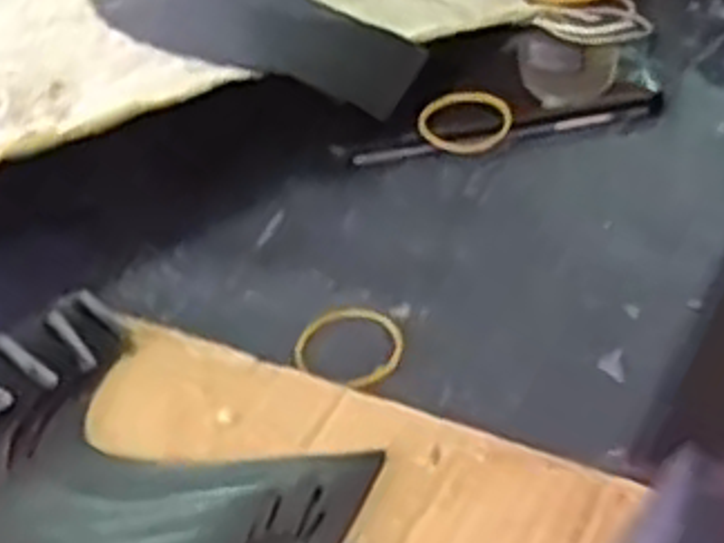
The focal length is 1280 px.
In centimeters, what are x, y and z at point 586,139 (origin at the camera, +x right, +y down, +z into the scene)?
(10.8, -6.3, 61.1)

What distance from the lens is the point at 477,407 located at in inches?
19.30

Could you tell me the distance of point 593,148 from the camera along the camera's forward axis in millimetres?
607

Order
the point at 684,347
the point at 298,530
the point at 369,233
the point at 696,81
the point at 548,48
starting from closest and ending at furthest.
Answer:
the point at 298,530, the point at 684,347, the point at 369,233, the point at 696,81, the point at 548,48

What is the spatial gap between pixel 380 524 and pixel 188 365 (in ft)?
0.38

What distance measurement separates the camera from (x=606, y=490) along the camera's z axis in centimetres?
44.7

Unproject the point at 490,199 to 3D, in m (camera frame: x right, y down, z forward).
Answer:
(0.059, -0.033, 0.581)

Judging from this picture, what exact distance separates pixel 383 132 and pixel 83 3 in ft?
0.53

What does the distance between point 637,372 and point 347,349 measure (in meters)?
0.12

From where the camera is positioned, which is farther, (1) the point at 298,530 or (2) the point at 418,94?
(2) the point at 418,94

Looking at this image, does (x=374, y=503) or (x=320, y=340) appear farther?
(x=320, y=340)

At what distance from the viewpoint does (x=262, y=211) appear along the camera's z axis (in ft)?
1.94

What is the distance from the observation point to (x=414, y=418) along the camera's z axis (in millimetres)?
484

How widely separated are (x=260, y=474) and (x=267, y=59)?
0.21m

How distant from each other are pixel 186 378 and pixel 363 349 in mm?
72

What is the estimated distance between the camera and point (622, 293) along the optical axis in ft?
1.75

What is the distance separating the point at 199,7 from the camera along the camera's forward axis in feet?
2.02

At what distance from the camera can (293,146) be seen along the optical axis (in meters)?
0.61

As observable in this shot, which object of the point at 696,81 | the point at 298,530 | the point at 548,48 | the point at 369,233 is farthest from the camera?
the point at 548,48

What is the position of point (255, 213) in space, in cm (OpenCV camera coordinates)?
(-4.9, -2.7, 59.0)

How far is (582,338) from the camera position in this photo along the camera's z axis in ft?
1.70

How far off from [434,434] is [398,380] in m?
0.04
